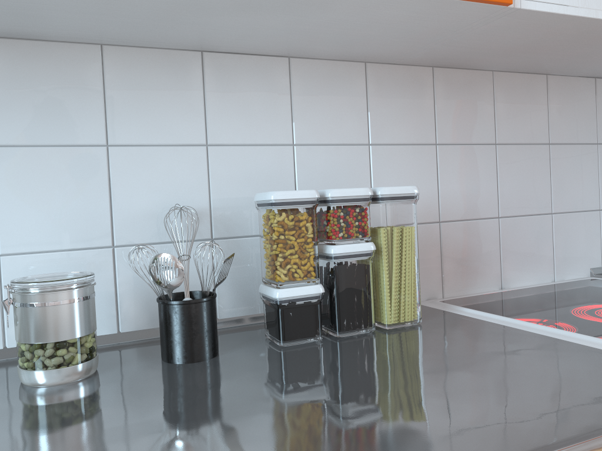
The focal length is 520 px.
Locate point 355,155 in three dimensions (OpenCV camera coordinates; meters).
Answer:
(0.16, -0.14, 1.16)

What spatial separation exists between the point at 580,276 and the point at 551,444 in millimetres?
1109

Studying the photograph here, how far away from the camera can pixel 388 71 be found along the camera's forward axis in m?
1.19

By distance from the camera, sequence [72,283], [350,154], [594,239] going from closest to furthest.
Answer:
[72,283], [350,154], [594,239]

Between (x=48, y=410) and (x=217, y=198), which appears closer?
(x=48, y=410)

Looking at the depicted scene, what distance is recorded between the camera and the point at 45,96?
915 mm

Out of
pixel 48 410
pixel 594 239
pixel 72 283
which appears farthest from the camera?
pixel 594 239

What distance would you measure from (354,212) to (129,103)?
0.46 meters

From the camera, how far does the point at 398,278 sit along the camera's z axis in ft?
3.13

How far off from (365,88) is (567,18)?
0.41 metres

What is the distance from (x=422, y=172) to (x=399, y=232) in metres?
0.33

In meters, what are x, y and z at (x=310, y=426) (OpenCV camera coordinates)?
(0.03, 0.22, 0.55)

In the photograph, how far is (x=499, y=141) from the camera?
1.32 meters

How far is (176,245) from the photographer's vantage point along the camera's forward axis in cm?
94

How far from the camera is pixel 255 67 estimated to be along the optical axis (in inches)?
42.0

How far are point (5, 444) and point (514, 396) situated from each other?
56 cm

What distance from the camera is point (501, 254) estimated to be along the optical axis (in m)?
1.33

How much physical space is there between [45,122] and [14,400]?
1.56 ft

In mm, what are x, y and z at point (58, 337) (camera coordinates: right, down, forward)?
(-317, 165, 729)

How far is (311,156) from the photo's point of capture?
1.12 meters

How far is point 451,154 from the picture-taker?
1262 millimetres

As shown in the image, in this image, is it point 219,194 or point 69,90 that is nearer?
point 69,90

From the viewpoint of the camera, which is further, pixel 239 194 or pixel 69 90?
pixel 239 194
